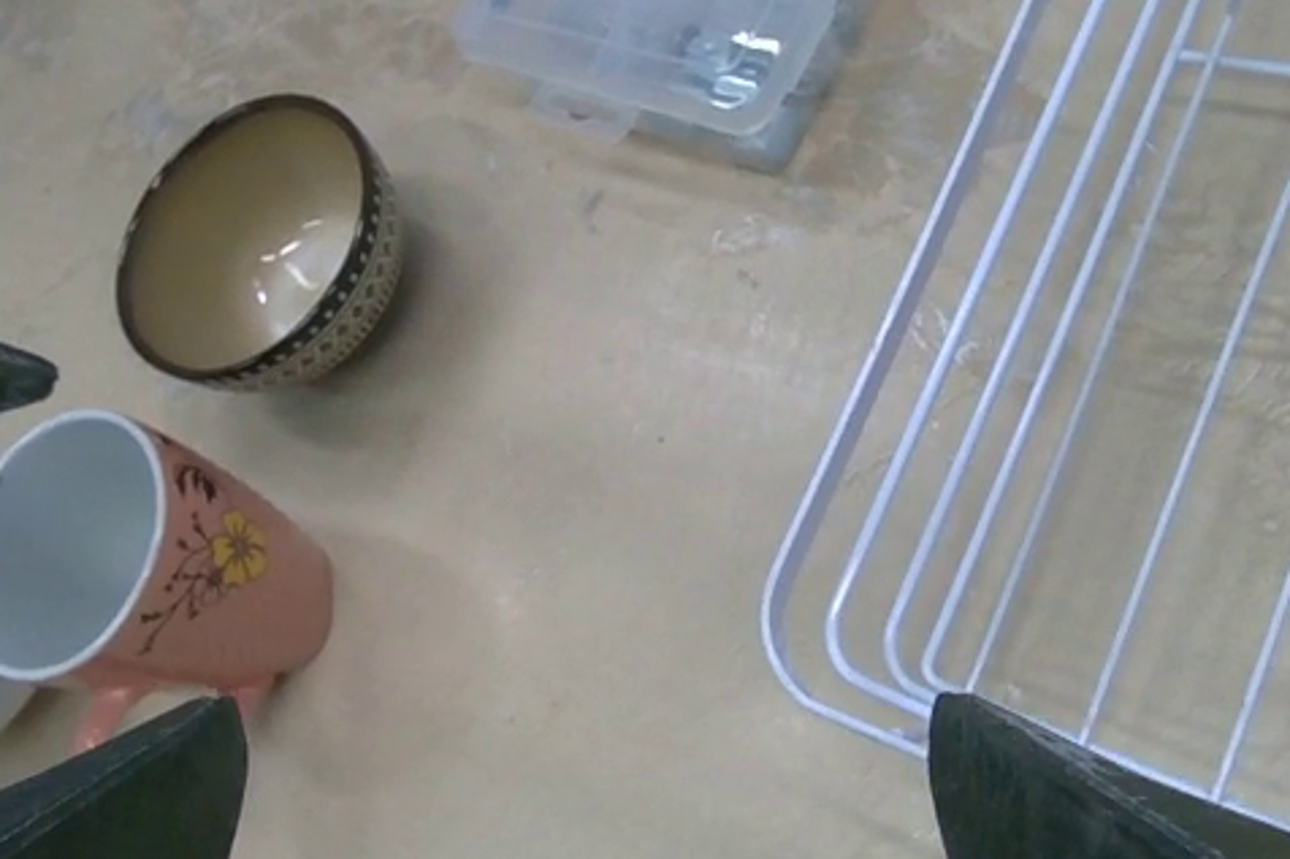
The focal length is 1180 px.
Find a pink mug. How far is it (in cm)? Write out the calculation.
Pixel: (163, 608)
Endpoints: (50, 682), (228, 474)
Apparent size = √((228 − 50)² + (682 − 474)²) = 274 px
Real size ≈ 7.7 cm
Distance from the camera = focal length × real size ÷ apparent size = 1180 × 7.7 ÷ 274 = 33.2 cm
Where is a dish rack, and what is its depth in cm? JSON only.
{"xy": [1264, 499], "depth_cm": 30.8}
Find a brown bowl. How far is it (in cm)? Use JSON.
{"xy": [258, 256], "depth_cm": 46.9}
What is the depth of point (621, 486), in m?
0.388
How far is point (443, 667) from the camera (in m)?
0.393
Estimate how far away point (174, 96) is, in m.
0.560
